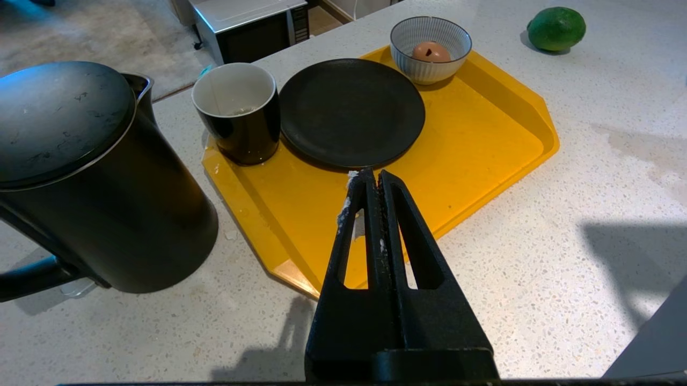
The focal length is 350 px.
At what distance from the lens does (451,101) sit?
519mm

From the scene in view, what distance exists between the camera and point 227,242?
39.1 centimetres

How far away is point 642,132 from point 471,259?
1.129ft

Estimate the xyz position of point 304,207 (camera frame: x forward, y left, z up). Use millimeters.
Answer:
(415, 48, -11)

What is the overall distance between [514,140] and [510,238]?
0.15 meters

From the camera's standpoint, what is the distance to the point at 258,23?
5.430 ft

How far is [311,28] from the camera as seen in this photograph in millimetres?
2147

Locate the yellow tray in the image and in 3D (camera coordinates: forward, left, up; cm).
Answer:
(482, 134), at (48.3, -19.0, 8.8)

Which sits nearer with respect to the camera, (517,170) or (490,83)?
(517,170)

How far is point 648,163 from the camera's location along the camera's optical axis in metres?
0.46

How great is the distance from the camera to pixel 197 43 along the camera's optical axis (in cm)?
193.8

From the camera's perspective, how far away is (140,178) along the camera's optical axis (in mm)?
266

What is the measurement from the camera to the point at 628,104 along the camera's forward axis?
525 millimetres

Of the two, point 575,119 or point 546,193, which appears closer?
point 546,193

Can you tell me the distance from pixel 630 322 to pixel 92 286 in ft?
1.81

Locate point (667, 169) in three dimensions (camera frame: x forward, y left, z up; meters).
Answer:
(0.459, -0.425, 0.038)

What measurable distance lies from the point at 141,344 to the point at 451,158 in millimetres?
405

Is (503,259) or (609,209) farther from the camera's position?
(609,209)
